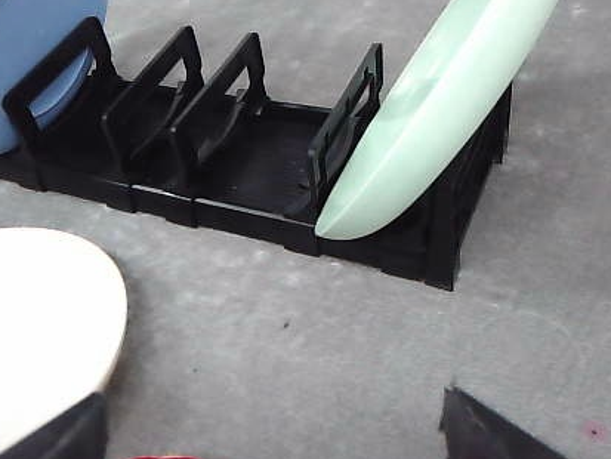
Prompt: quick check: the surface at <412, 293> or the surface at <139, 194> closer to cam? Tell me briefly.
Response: Going with the surface at <412, 293>.

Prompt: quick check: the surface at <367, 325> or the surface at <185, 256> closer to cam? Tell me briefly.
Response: Going with the surface at <367, 325>.

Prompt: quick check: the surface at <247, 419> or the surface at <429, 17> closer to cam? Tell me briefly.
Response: Going with the surface at <247, 419>.

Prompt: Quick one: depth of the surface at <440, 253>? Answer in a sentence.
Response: It's roughly 352 millimetres from the lens.

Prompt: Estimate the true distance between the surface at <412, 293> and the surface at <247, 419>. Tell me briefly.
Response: About 112 millimetres.

